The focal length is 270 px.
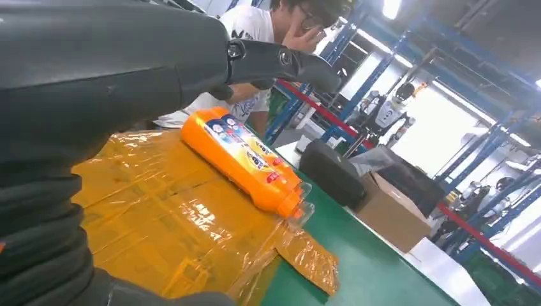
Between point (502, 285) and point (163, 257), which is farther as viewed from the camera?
point (502, 285)

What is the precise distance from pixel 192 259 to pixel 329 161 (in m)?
0.639

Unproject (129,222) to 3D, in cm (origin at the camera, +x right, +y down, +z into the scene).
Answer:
(-16.6, 7.8, 31.0)

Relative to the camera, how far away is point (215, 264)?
13.39 inches

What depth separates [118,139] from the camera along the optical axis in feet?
1.396

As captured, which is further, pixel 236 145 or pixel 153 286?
pixel 236 145

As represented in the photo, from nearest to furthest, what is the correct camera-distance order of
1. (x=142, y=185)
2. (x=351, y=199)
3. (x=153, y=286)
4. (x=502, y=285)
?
(x=153, y=286) < (x=142, y=185) < (x=351, y=199) < (x=502, y=285)

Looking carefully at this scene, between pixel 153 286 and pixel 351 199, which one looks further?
pixel 351 199

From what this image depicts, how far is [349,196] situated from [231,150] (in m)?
0.506

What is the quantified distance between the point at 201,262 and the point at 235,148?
0.229 m

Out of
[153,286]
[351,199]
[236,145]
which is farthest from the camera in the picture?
[351,199]

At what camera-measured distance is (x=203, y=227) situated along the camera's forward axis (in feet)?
1.254

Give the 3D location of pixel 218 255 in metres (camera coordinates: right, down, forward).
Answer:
(-0.074, 0.133, 0.356)

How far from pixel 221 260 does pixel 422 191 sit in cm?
165.4

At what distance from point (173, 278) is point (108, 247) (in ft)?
0.236

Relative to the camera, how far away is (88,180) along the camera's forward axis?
32.2 centimetres

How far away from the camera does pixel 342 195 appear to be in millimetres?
877

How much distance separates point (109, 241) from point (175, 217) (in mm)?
95

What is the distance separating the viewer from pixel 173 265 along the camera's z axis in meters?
0.299

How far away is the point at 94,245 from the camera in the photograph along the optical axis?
26.2 cm

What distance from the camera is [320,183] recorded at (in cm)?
90.2

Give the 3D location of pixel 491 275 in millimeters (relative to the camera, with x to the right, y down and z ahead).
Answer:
(1398, 780, 1738)

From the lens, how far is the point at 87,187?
0.313 metres
